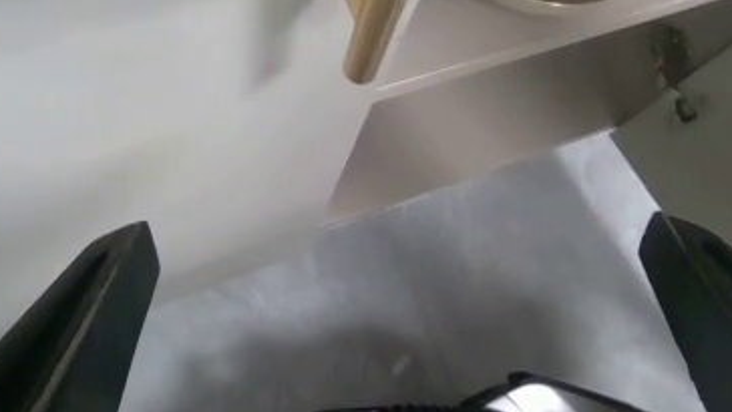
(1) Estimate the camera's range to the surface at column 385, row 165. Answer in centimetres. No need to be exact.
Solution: 67 cm
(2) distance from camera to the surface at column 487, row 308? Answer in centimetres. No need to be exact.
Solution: 79 cm
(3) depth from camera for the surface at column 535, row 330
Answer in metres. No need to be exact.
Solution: 0.80 m
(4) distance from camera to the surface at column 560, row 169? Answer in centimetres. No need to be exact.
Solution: 84 cm
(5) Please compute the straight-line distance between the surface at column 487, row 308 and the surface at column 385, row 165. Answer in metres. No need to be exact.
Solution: 0.25 m
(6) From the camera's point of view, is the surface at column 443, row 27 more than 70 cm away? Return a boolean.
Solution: false
